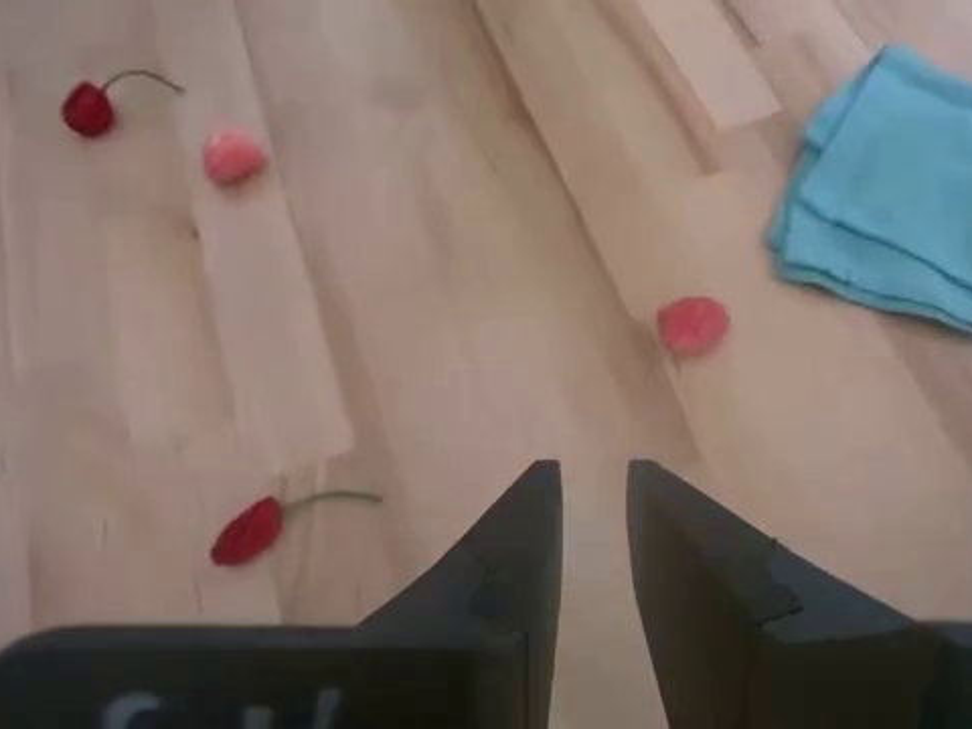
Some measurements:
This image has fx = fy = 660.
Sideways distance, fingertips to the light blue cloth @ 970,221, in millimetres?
Right 205 mm
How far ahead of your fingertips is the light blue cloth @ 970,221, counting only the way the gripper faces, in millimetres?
235 mm
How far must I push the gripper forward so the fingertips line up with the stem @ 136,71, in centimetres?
31.2 cm
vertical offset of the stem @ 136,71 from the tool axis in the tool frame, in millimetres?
Up 84 mm
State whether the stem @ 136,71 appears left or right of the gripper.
Left
